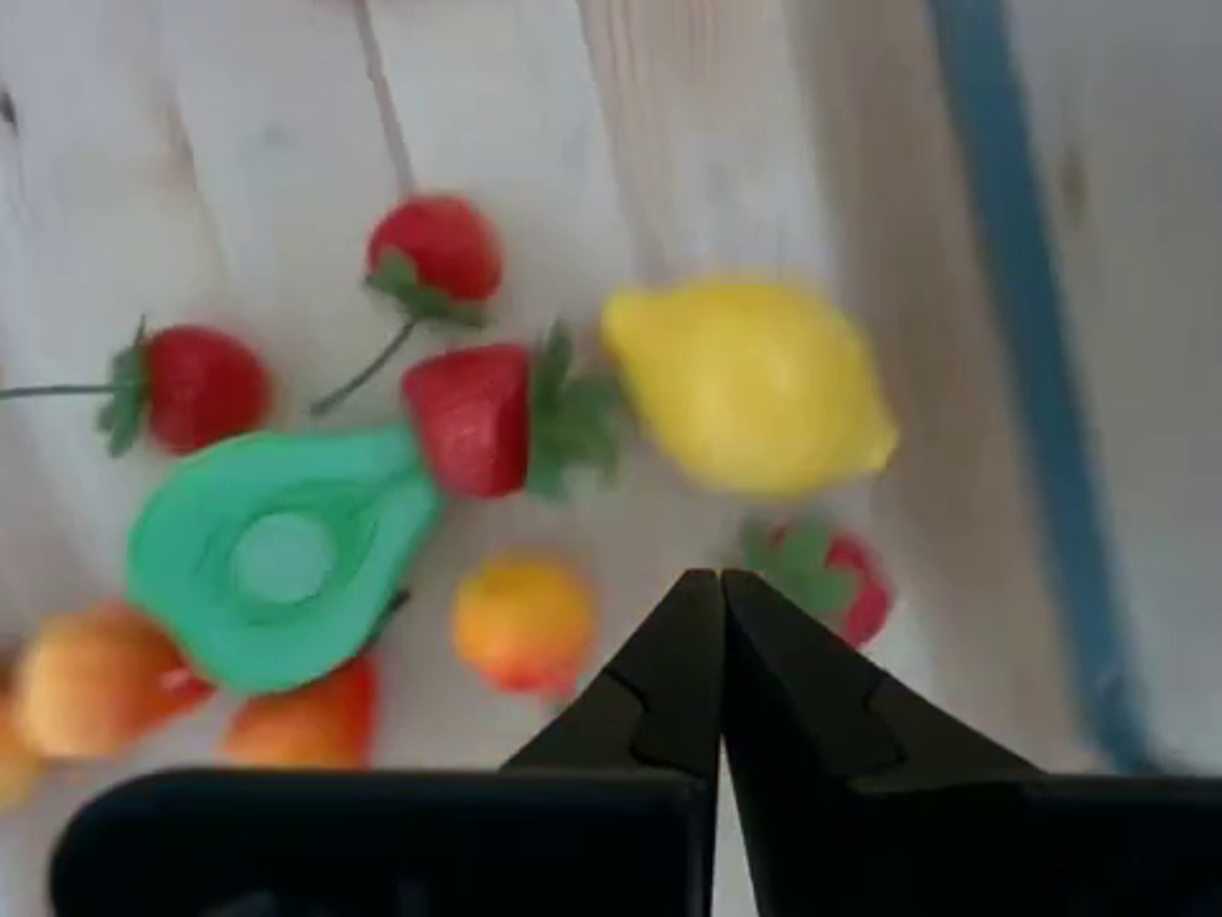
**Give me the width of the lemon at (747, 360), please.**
0.045 m

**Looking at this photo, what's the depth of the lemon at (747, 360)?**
0.156 m

